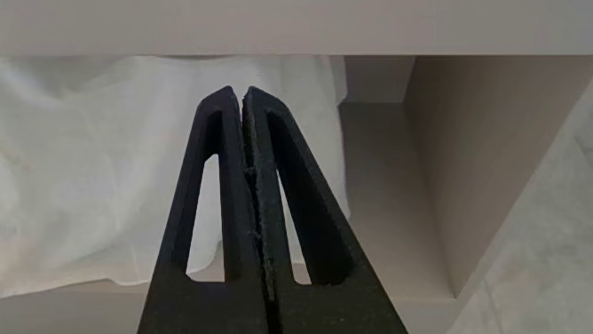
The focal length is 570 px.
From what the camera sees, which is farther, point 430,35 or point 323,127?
point 323,127

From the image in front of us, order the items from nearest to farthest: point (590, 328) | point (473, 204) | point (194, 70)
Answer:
point (194, 70) → point (473, 204) → point (590, 328)

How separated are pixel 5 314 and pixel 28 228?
16.4 cm

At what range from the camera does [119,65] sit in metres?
0.548

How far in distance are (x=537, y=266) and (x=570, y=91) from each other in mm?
866

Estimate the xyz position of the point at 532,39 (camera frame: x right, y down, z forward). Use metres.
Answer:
(0.163, -0.091, 0.436)

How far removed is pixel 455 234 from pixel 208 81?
37.9 centimetres

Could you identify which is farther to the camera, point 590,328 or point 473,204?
point 590,328

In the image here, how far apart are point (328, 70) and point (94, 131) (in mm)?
259

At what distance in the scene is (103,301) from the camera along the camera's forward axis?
723 millimetres

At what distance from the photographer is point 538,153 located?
21.71 inches

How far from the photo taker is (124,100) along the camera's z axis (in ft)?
1.878

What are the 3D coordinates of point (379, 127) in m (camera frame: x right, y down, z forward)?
(0.120, -0.061, 0.901)

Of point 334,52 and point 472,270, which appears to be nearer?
point 334,52

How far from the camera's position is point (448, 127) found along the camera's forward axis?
0.758 m

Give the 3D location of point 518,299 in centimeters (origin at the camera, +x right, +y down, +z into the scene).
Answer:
(42.5, 25.7, 122.9)

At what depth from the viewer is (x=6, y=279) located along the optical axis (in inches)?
26.41

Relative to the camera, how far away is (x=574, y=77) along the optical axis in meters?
0.490

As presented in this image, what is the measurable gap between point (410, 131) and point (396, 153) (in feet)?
0.157

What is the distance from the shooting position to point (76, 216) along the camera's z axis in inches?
26.05

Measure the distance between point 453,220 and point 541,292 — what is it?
1.950 ft

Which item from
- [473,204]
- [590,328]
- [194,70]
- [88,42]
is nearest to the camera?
[88,42]

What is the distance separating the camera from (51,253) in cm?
68.0
